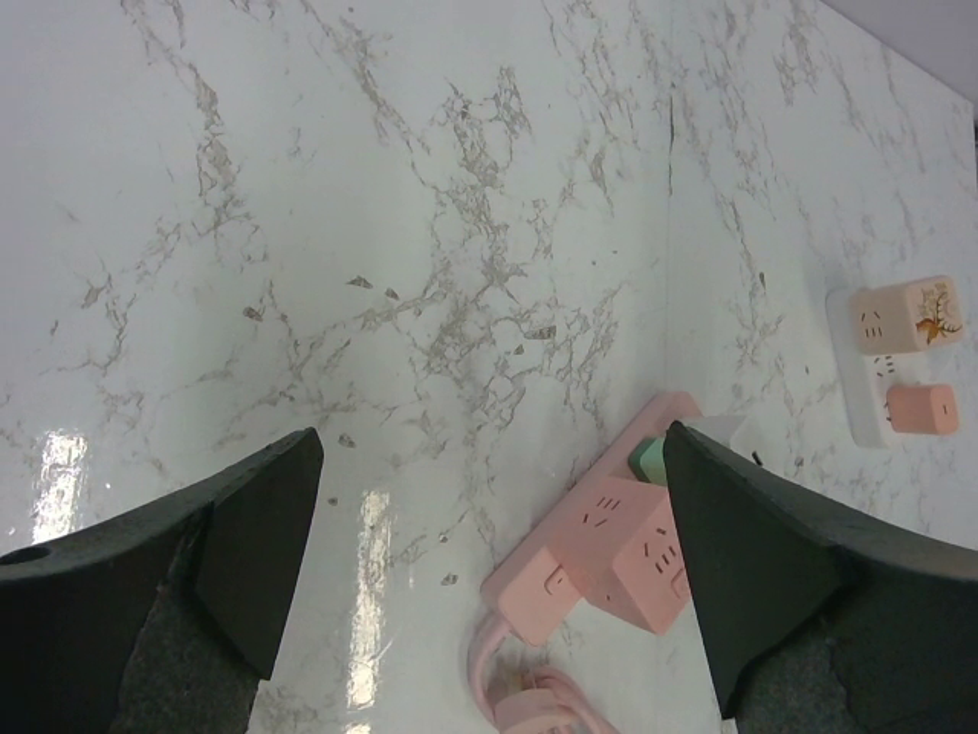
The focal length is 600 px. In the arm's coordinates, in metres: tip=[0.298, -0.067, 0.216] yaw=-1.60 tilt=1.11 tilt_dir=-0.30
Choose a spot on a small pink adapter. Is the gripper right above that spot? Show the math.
Small pink adapter: pixel (605, 549)
Where the gripper would land: (320, 458)
Gap right in the image ≈ 0.136 m
Gap up in the image ≈ -0.049 m
Image right, in the arm's axes = (cos(yaw), sin(yaw)) = (cos(-1.60), sin(-1.60)) = (-0.029, -1.000)
Image up, in the arm's axes = (-sin(yaw), cos(yaw)) = (1.000, -0.029)
Move = gap right × image right + gap up × image up = 0.136 × (-0.029, -1.000) + (-0.049) × (1.000, -0.029) = (-0.053, -0.135) m
Goal = tip + move = (0.298, -0.067) + (-0.053, -0.135) = (0.245, -0.202) m
Length of the move = √((-0.053)² + (-0.135)²) = 0.145 m
Lined up (within 0.02 m)? 0.145 ≥ 0.02, so no
